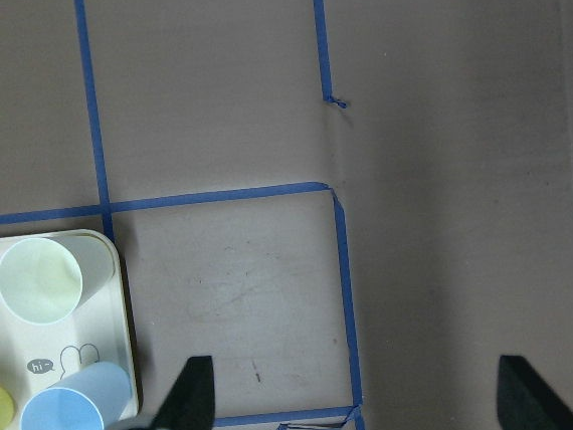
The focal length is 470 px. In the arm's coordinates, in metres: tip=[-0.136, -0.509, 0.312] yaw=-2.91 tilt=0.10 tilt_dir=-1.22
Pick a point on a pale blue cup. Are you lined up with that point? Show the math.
Pale blue cup: pixel (56, 409)
Going straight down, the gripper lands at: (342, 248)
Offset right in the image: about -0.284 m
Offset up in the image: about -0.150 m
Image right, in the arm's axes = (cos(yaw), sin(yaw)) = (cos(-2.91), sin(-2.91)) = (-0.973, -0.230)
Image up, in the arm's axes = (-sin(yaw), cos(yaw)) = (0.230, -0.973)
Move = offset right * image right + offset up * image up = -0.284 * (-0.973, -0.230) + (-0.150) * (0.230, -0.973) = (0.242, 0.211) m
New position = tip + move = (-0.136, -0.509) + (0.242, 0.211) = (0.106, -0.298) m
Distance to move = sqrt(0.242^2 + 0.211^2) = 0.321 m
Lined up (within 0.02 m)? 0.321 >= 0.02, so no
